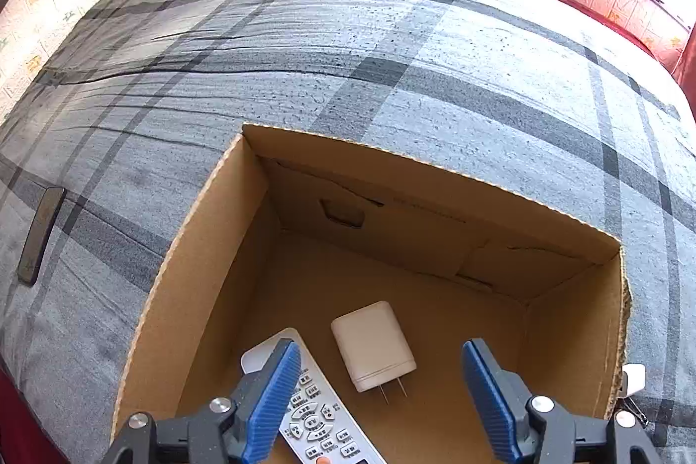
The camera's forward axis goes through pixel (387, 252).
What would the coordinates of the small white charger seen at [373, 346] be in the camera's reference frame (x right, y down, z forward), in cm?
[-0.6, 5.1, 18.7]
